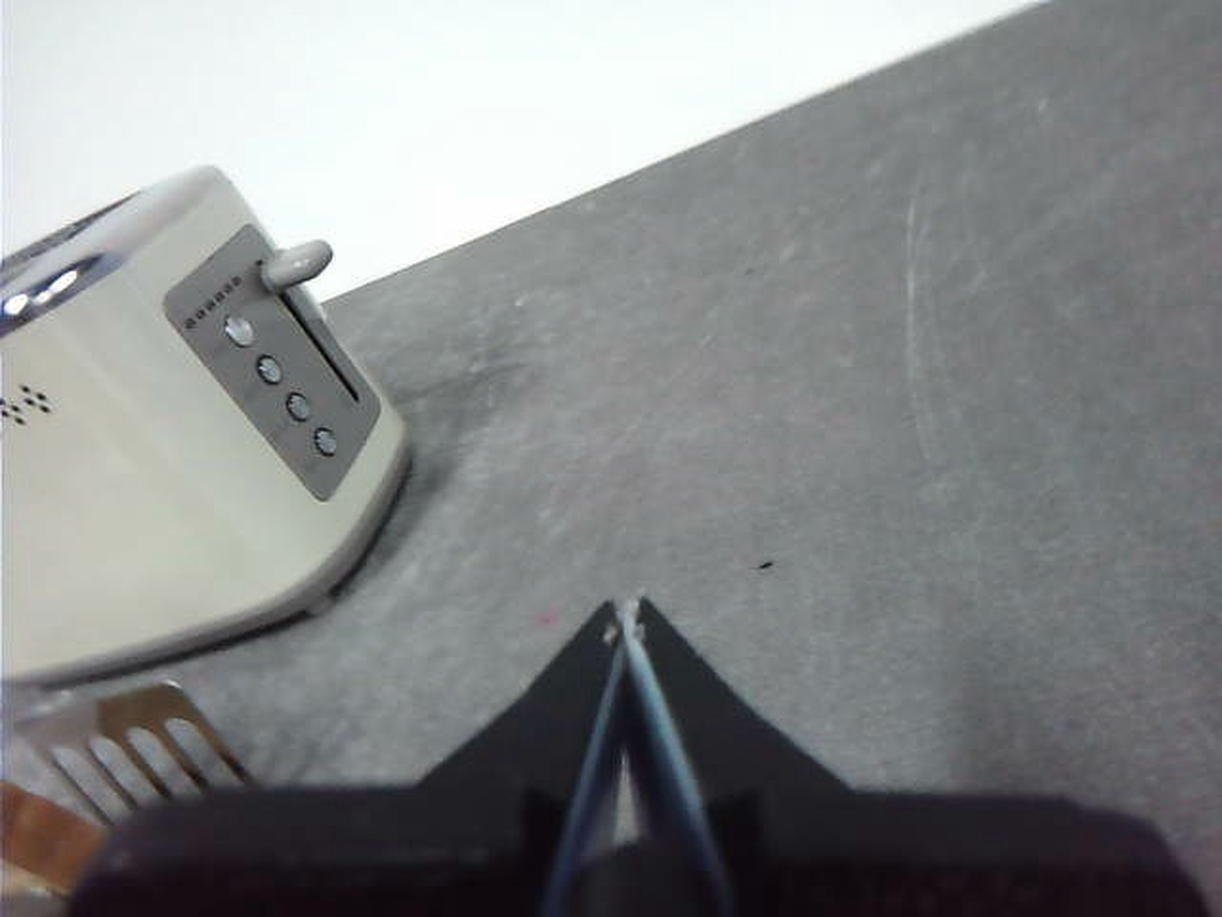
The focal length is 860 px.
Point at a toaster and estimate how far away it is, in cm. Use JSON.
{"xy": [153, 459], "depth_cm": 34.4}
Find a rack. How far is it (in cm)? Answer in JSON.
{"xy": [144, 755], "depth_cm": 34.3}
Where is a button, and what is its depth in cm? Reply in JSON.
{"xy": [239, 331], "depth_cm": 37.0}
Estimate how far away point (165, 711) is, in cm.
30.5
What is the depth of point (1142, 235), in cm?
37.0
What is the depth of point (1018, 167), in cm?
46.3
